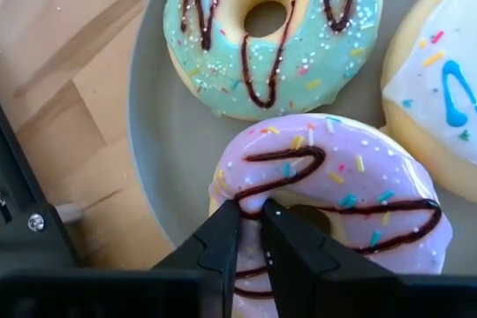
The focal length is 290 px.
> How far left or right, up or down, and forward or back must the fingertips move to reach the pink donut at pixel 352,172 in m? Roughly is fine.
0.03 metres to the right, 0.02 metres up and 0.02 metres back
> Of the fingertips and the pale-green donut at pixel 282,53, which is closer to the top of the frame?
The pale-green donut at pixel 282,53
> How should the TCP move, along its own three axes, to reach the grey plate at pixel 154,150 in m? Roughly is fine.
0.04 metres to the left, 0.01 metres up and 0.05 metres forward
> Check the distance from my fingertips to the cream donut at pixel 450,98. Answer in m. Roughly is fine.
Approx. 0.07 metres
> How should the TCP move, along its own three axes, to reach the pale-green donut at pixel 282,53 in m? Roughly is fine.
0.01 metres to the right, 0.06 metres up and 0.01 metres forward
